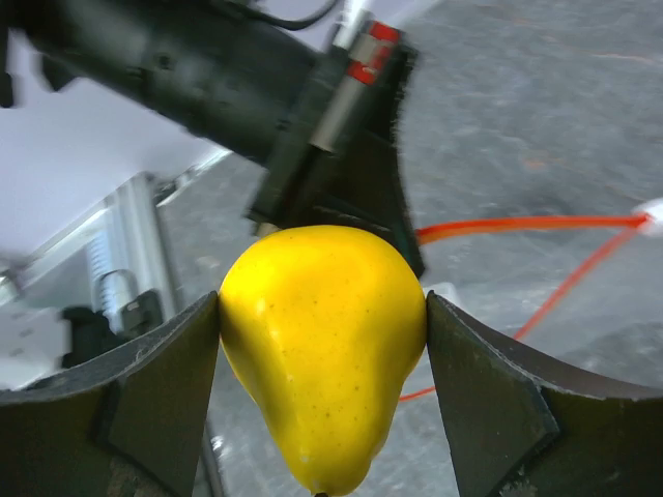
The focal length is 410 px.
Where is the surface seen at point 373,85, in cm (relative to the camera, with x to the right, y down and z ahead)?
(1.6, -6.0, 14.7)

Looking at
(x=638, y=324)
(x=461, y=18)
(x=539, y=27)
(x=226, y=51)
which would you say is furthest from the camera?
(x=461, y=18)

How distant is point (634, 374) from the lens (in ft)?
1.023

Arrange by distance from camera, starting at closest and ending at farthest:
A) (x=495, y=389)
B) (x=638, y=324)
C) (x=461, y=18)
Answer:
(x=495, y=389) < (x=638, y=324) < (x=461, y=18)

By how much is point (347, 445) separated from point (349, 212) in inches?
4.58

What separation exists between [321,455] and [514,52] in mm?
482

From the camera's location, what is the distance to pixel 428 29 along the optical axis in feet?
1.652

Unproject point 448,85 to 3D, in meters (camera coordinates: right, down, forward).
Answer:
(0.137, -0.190, 0.465)

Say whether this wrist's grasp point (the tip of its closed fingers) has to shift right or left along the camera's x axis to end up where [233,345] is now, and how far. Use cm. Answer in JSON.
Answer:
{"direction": "left", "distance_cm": 2.8}

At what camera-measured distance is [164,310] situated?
1.765 feet

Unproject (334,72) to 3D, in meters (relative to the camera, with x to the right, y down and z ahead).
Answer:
(0.002, -0.063, 0.144)

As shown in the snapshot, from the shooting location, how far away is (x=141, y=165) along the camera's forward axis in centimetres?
64.7

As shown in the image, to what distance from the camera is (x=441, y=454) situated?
35.0 centimetres

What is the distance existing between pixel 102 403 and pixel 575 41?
0.517 meters

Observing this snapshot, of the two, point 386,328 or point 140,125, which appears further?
point 140,125

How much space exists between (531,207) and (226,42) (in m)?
0.330

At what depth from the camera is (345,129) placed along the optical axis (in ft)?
0.509

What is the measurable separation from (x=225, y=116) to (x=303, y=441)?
4.82 inches

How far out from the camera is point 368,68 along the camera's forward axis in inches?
5.65

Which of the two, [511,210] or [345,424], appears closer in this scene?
[345,424]

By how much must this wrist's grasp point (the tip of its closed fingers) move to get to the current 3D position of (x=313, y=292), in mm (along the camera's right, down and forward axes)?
(-3, -8, -30)

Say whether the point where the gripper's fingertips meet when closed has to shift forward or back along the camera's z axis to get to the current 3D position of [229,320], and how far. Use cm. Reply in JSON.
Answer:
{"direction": "back", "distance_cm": 2.0}

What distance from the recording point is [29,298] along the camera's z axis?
0.674 meters

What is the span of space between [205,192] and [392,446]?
1.346 feet

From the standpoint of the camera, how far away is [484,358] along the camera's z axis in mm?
92

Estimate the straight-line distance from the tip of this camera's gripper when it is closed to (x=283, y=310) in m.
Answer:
0.035

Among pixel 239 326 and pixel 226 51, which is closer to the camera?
pixel 239 326
